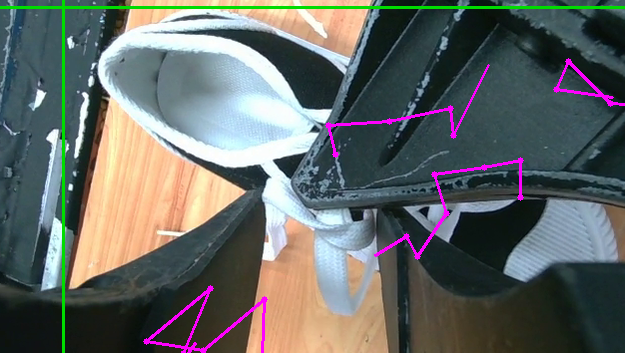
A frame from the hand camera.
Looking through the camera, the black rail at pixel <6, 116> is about 29.3 centimeters away.
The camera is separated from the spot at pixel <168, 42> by 16.5 centimeters.
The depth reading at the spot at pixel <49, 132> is 28.8 centimeters.
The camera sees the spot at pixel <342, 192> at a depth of 12.1 centimeters.
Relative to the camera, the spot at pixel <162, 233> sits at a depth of 27.4 centimeters.
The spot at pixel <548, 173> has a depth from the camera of 7.8 centimeters.
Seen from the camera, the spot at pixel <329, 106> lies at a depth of 16.9 centimeters.
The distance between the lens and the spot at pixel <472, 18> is 9.1 centimeters.
